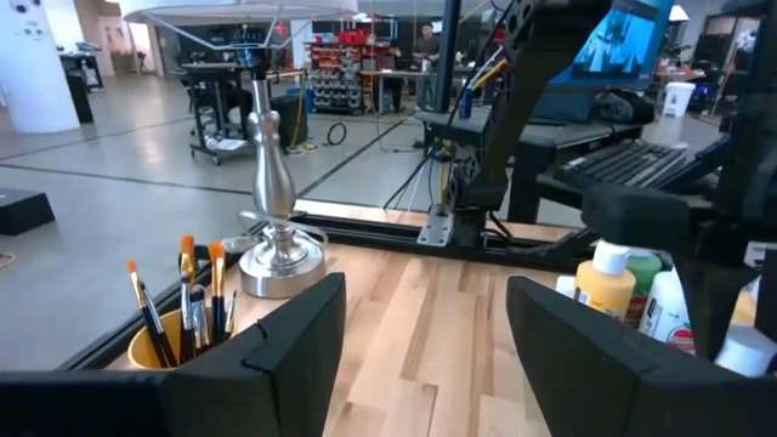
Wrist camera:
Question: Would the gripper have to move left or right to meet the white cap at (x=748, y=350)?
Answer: Right

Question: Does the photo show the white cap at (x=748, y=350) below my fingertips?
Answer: Yes

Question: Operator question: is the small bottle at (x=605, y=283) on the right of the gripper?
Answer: Yes

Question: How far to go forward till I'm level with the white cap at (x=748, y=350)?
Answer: 86 mm

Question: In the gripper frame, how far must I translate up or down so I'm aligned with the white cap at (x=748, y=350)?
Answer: Down 87 mm

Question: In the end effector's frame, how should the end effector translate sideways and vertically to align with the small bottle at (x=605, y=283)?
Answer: Right 181 mm / down 116 mm

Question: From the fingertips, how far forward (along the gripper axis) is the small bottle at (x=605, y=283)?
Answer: 216 mm

